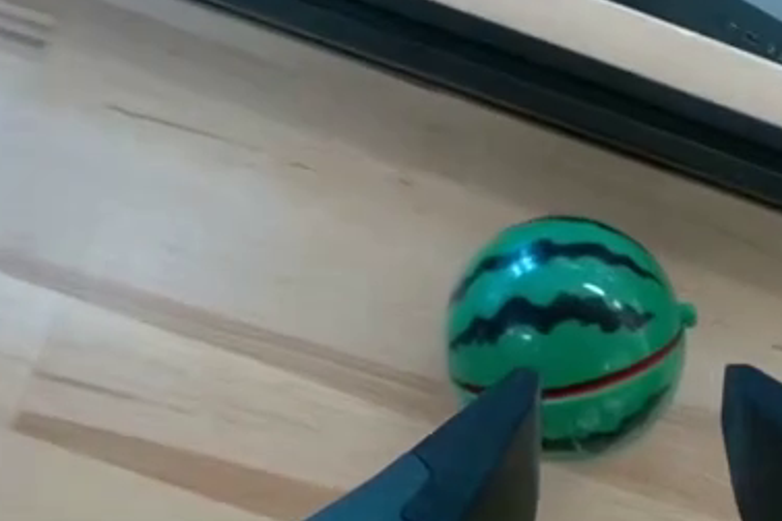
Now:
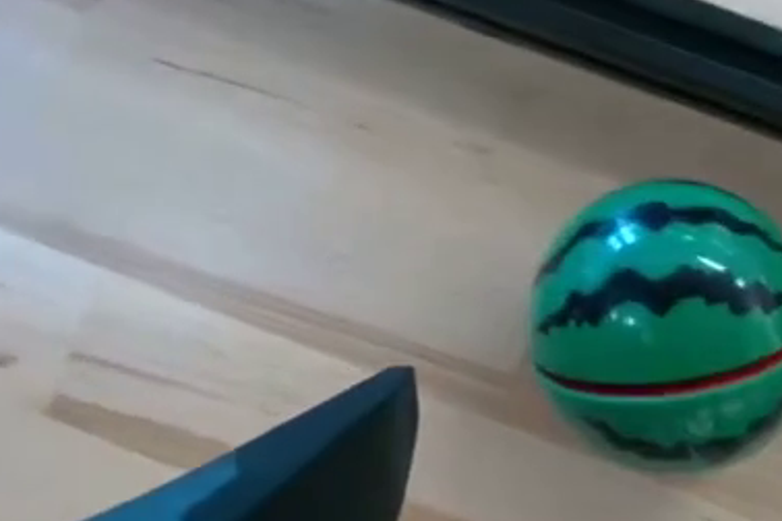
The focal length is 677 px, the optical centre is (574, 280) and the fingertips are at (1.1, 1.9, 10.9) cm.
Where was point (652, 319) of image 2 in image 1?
[540, 338]
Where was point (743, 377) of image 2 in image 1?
[618, 381]
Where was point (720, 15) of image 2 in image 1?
[602, 69]
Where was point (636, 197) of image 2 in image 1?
[529, 233]
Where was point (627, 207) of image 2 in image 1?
[521, 244]
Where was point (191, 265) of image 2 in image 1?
[146, 290]
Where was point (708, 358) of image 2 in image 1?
[588, 367]
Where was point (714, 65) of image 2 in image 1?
[600, 112]
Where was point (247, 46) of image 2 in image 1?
[191, 93]
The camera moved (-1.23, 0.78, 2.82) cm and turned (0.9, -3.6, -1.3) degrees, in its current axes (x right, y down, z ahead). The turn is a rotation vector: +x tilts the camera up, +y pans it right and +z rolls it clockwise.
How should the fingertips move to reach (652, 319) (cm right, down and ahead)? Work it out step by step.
In image 1: (540, 338)
Lens distortion: small
Without the rotation = (540, 338) rotated by (-0.9, 3.6, 1.3) degrees = (581, 348)
Shift in x = 581 − 652 = -71 px
Pixels from centre = 581 − 574 = 7 px
Depth = (focal length × move right − pixels from centre × move ahead) / shift = (677 × (-1.23) − 7 × 2.82) / (-71) = (-832.71 − 19.74) / (-71) = -852.45 / (-71) = 12.0 cm
Right of the camera = (x − centre x) × depth / focal length = (652 − 574) × 12.0 / 677 = 1.4 cm
Down from the camera = (y − centre y) × depth / focal length = (319 − 280) × 12.0 / 677 = 0.7 cm
From the fingertips = (right, down, depth) − fingertips = (1.4, 0.7, 12.0) − (1.1, 1.9, 10.9) = (0.3, -1.2, 1.1) cm
Between the fingers? maybe
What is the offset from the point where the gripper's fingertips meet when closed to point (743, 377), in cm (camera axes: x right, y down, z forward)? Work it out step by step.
In image 1: (618, 381)
Lens distortion: small
Without the rotation = (618, 381) rotated by (-0.9, 3.6, 1.3) degrees = (659, 394)
Shift in x = 659 − 743 = -84 px
Pixels from centre = 659 − 574 = 85 px
Depth = (focal length × move right − pixels from centre × move ahead) / shift = (677 × (-1.23) − 85 × 2.82) / (-84) = (-832.71 − 239.7) / (-84) = -1072.41 / (-84) = 12.8 cm
Right of the camera = (x − centre x) × depth / focal length = (743 − 574) × 12.8 / 677 = 3.2 cm
Down from the camera = (y − centre y) × depth / focal length = (377 − 280) × 12.8 / 677 = 1.8 cm
From the fingertips = (right, down, depth) − fingertips = (3.2, 1.8, 12.8) − (1.1, 1.9, 10.9) = (2.1, -0.1, 1.9) cm
Between the fingers? no
